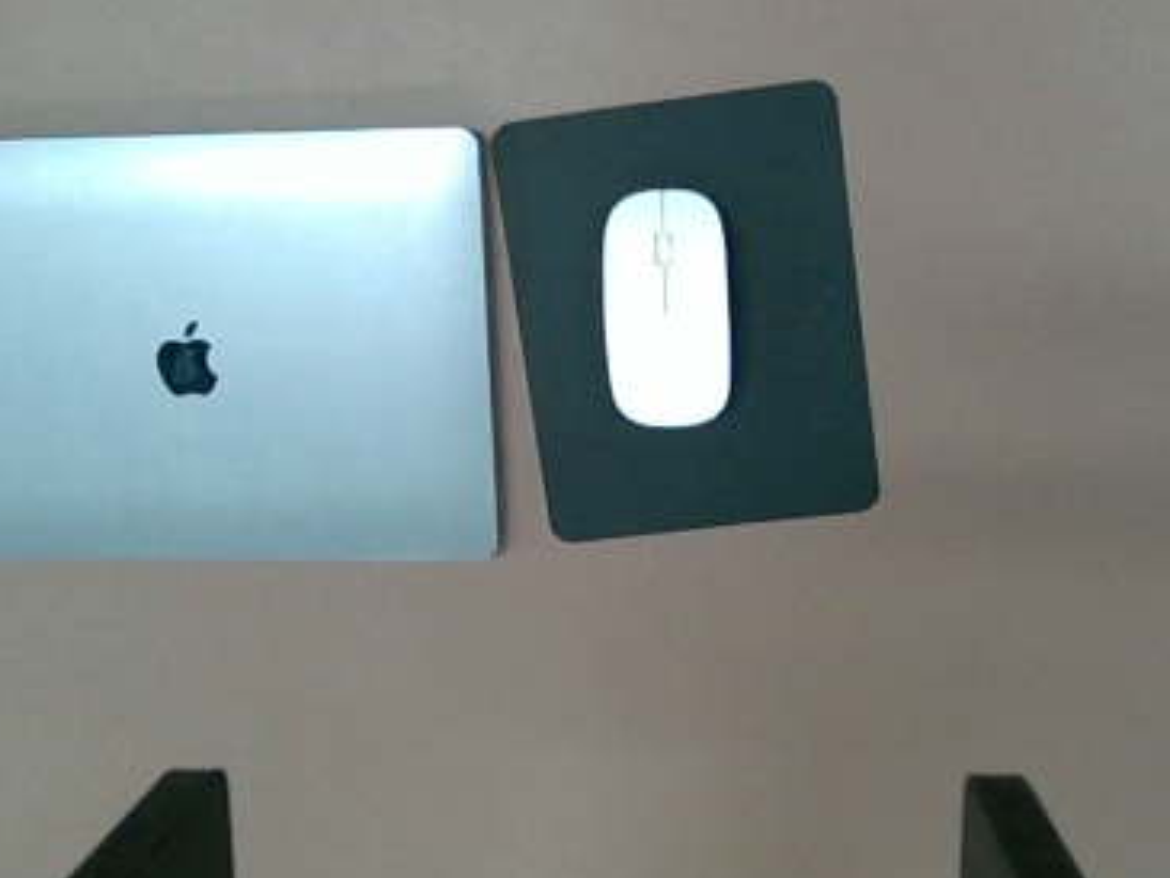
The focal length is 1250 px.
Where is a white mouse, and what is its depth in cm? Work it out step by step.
Pixel: (658, 245)
Edges: (666, 190), (666, 427)
Apparent size = 427 − 190 = 237 px
Physical size ≈ 11.2 cm
Depth = focal length × physical size / apparent size = 1250 × 11.2 / 237 = 59.1 cm
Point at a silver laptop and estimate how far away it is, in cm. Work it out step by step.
Pixel: (184, 347)
Edges: (177, 138), (188, 557)
Apparent size = √((188 − 177)² + (557 − 138)²) = 419 px
Physical size ≈ 21.0 cm
Depth = focal length × physical size / apparent size = 1250 × 21.0 / 419 = 62.6 cm
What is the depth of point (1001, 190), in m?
0.583
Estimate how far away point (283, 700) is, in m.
0.648
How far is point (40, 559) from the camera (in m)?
0.640
